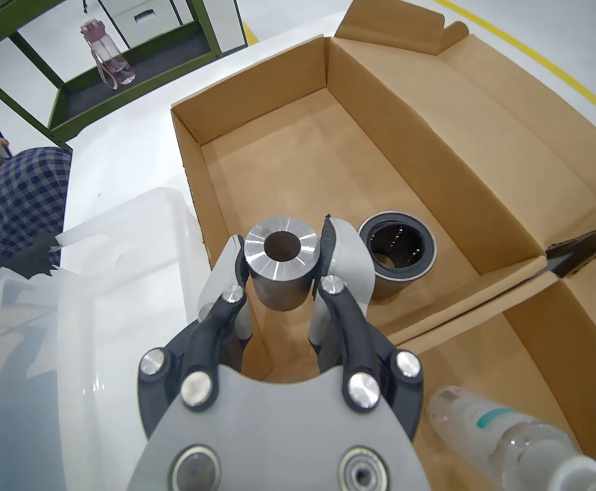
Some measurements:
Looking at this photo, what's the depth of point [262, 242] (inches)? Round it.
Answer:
4
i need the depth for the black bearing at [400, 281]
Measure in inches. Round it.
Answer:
5
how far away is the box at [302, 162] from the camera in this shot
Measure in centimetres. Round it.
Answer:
27
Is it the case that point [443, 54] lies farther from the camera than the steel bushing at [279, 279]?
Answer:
yes
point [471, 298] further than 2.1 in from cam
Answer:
yes
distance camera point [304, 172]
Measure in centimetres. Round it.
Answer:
26
